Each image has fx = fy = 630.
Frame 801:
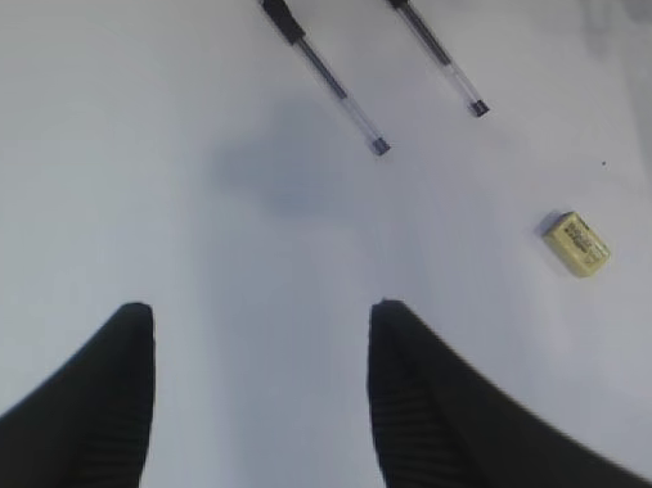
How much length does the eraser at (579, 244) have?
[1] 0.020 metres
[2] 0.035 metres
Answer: [2]
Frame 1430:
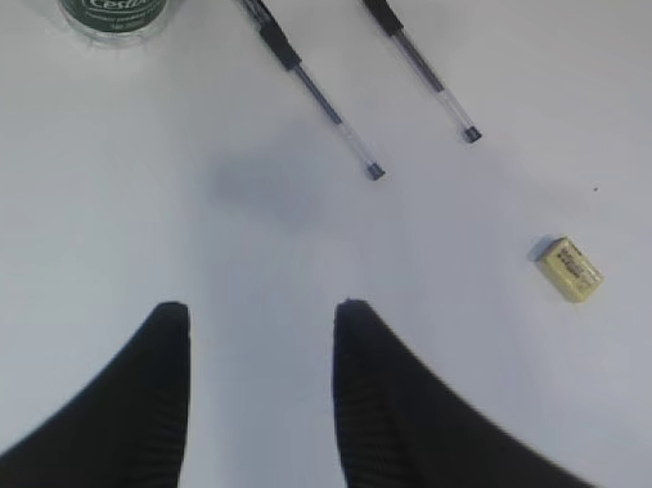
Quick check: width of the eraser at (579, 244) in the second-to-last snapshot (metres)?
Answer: 0.023 metres
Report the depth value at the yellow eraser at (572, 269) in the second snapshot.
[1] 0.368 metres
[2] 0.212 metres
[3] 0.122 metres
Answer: [1]
